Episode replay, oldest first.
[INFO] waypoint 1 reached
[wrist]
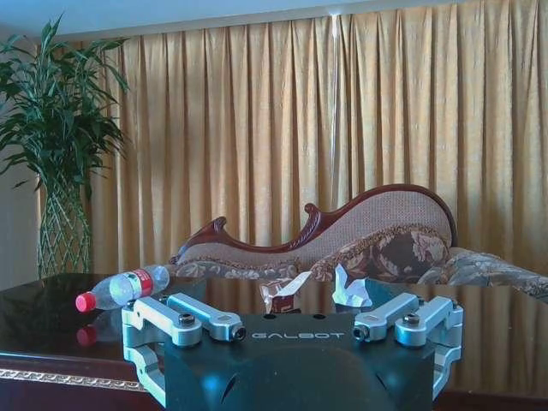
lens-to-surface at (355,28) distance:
8ft
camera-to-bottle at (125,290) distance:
2ft
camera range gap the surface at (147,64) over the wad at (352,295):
7ft
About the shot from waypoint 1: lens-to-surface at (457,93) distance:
8ft
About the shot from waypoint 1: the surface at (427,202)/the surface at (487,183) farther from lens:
The surface at (487,183)
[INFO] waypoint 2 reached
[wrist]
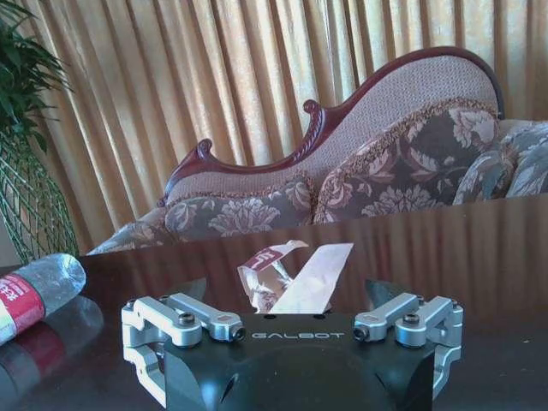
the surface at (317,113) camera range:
5ft
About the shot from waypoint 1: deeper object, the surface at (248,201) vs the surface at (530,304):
The surface at (248,201)
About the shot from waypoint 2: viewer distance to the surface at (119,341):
1ft
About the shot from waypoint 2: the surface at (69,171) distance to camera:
8ft
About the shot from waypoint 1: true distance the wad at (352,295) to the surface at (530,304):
1ft
